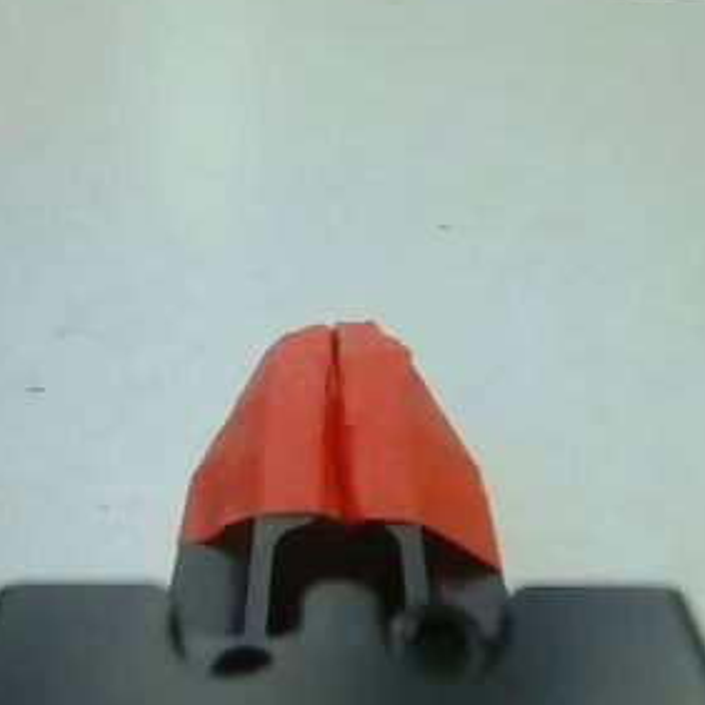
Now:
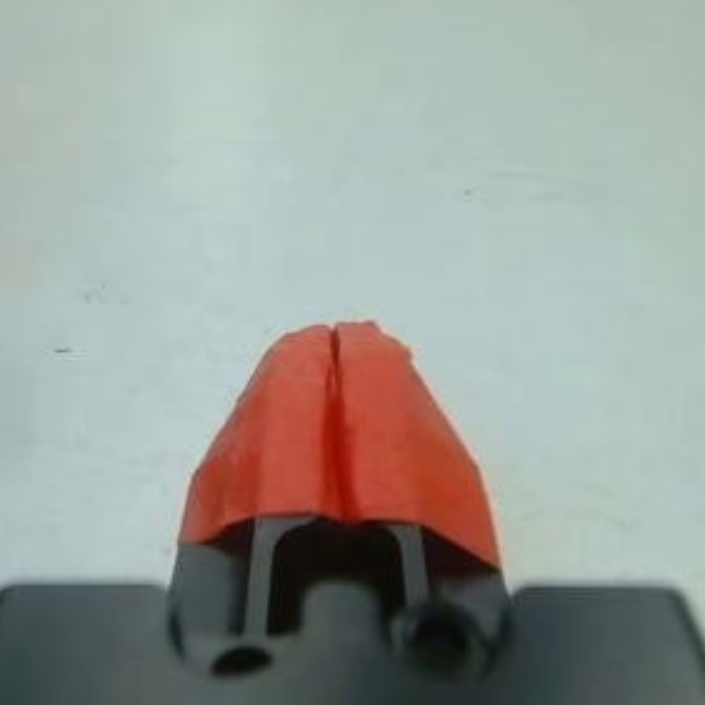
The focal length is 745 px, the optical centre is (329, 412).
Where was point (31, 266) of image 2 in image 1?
[6, 296]
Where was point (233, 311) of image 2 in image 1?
[211, 345]
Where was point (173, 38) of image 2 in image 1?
[157, 57]
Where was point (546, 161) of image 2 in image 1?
[527, 191]
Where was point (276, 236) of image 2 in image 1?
[256, 266]
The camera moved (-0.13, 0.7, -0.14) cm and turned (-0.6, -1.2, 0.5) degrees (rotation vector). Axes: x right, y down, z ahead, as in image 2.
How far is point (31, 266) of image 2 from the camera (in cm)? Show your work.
Same point in image 1: (6, 296)
Lens distortion: small
Corrected for the turn = (6, 296) rotated by (0.6, 1.2, -0.5) degrees = (23, 292)
Disparity in y = 292 - 266 = 26 px
Pixels from centre = 292 - 412 = -120 px
Depth = (focal length * move down - pixels from centre * move ahead) / disparity = (745 * 0.7 - (-120) * (-0.14)) / 26 = (521.5 - 16.8) / 26 = 504.7 / 26 = 19.4 cm
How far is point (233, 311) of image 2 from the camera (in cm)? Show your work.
Same point in image 1: (211, 345)
Lens distortion: small
Corrected for the turn = (211, 345) rotated by (0.6, 1.2, -0.5) degrees = (226, 338)
Disparity in y = 338 - 311 = 27 px
Pixels from centre = 338 - 412 = -74 px
Depth = (focal length * move down - pixels from centre * move ahead) / disparity = (745 * 0.7 - (-74) * (-0.14)) / 27 = (521.5 - 10.36) / 27 = 511.14 / 27 = 18.9 cm
